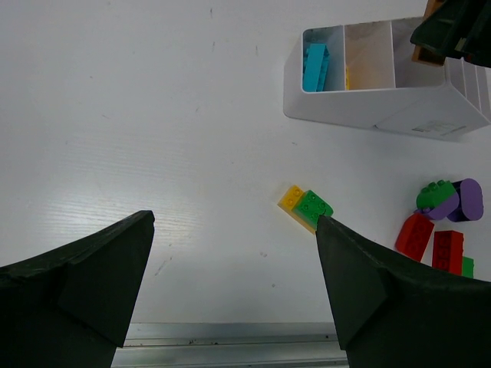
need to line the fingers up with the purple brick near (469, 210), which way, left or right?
right

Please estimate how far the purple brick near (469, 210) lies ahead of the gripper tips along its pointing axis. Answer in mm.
168mm

